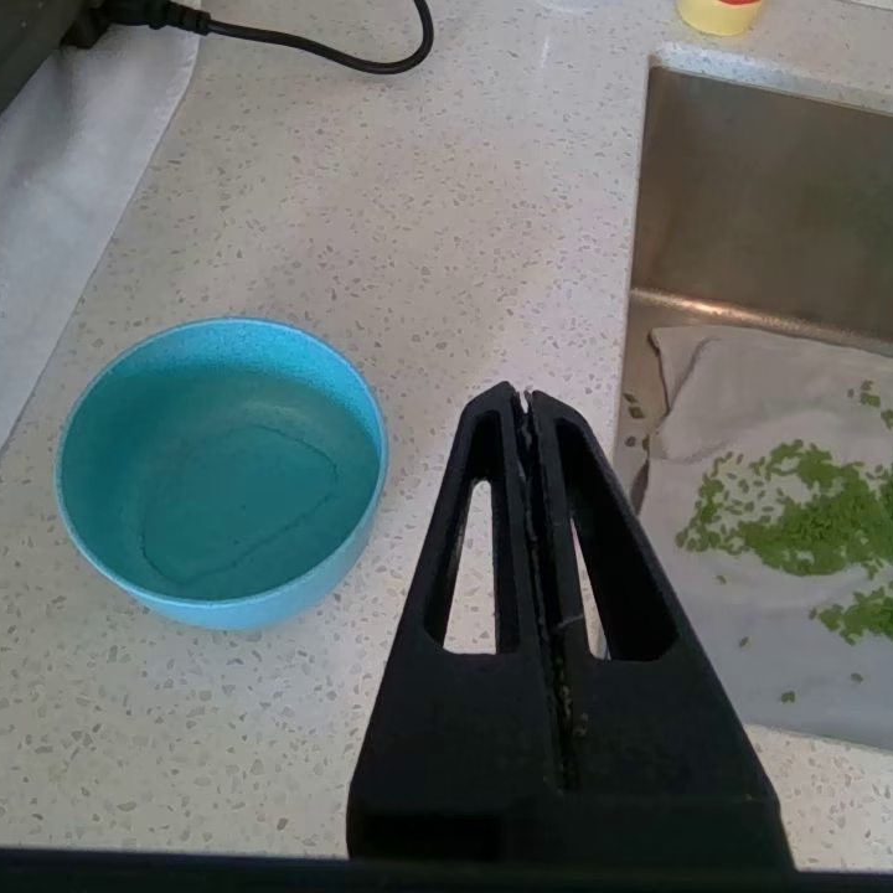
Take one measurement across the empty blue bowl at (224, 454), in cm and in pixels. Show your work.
True size ≈ 11.0 cm
Edge pixels: (170, 617), (269, 322)
Apparent size = √((269 - 170)² + (617 - 322)²) = 311 px
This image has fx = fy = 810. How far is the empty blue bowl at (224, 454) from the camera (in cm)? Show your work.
Distance from the camera = focal length × true size / apparent size = 810 × 11.0 / 311 = 28.6 cm
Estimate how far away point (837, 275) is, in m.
0.611
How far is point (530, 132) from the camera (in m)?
0.439
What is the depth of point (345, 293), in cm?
37.4
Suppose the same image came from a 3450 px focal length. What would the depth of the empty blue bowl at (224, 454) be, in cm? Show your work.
Distance from the camera = focal length × true size / apparent size = 3450 × 11.0 / 311 = 122.0 cm
